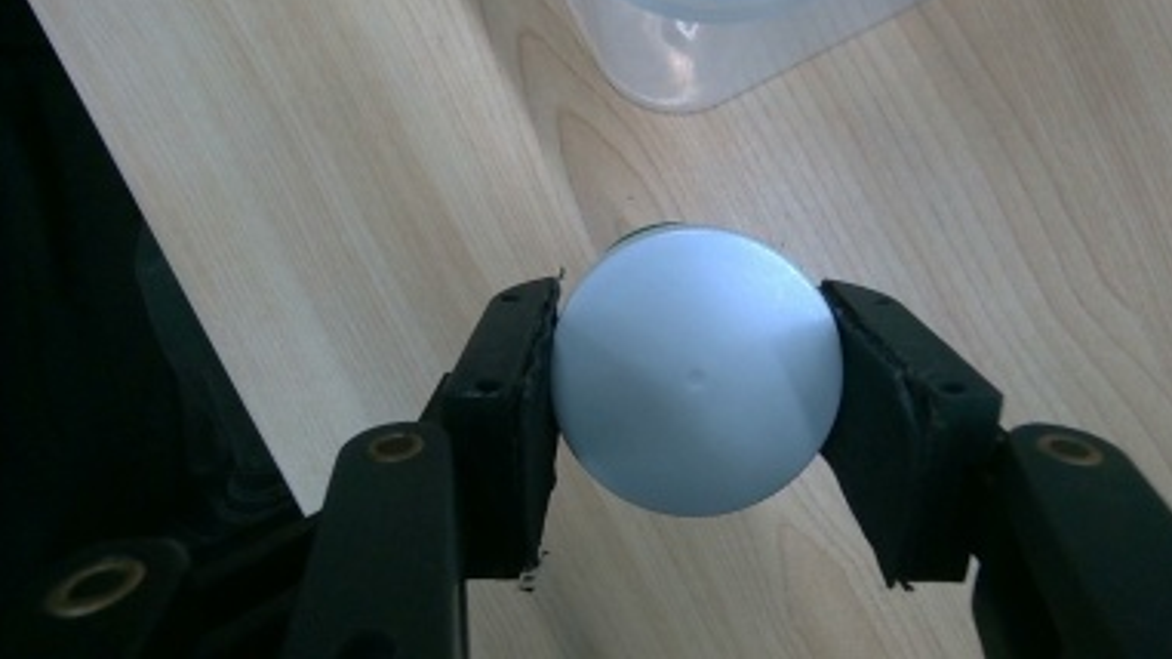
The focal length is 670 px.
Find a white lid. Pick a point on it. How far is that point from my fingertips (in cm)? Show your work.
Where the fingertips would meet: at (682, 328), depth ≈ 11.2 cm
White lid: at (696, 337), depth ≈ 8.5 cm
Forward = object depth - fingertip depth = 8.5 - 11.2 = -2.7 cm
Right of the fingertips ≈ 0.0 cm
Down from the fingertips ≈ 0.0 cm
Distance = √(forward² + right² + down²) = √((-2.7)² + 0.0² + 0.0²) = 2.7 cm
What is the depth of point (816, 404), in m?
0.087
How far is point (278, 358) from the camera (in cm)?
21.0
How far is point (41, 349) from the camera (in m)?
0.263
